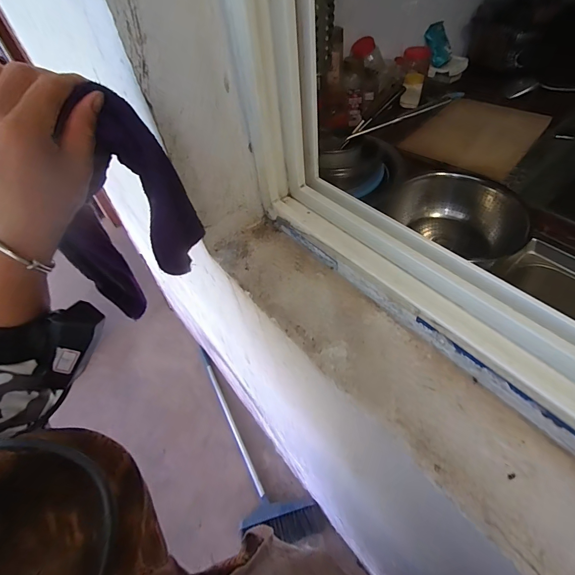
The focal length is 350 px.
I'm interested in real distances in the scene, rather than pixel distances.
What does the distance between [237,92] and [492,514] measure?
0.401 m

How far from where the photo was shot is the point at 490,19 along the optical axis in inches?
46.98

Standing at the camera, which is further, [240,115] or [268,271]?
[268,271]

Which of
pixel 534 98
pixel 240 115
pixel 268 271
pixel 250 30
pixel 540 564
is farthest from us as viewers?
pixel 534 98

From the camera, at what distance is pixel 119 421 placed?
1334 millimetres

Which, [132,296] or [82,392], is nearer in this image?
[132,296]

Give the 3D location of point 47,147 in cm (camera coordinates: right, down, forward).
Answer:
(-15.3, -9.1, 21.9)

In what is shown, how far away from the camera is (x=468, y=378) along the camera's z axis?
29.6cm

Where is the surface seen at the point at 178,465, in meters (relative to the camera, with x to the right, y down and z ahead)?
(-0.373, 0.607, 1.290)

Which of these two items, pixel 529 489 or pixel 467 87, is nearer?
pixel 529 489

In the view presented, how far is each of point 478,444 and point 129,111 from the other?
36.4cm

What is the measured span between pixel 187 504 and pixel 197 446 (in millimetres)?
167

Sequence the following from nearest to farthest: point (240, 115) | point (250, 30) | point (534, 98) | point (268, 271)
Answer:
point (250, 30), point (240, 115), point (268, 271), point (534, 98)

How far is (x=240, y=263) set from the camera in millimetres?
414

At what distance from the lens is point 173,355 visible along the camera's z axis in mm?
1704

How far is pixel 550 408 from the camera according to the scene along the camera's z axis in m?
0.249

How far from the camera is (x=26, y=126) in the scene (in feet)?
0.673

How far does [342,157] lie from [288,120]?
16.83 inches

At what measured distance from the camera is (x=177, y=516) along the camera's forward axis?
4.025 feet

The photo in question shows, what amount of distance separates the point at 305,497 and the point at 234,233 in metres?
1.030

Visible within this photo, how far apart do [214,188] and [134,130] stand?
12.5 centimetres

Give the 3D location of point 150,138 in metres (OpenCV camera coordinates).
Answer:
(-0.115, -0.127, 0.285)

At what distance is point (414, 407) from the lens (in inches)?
11.37
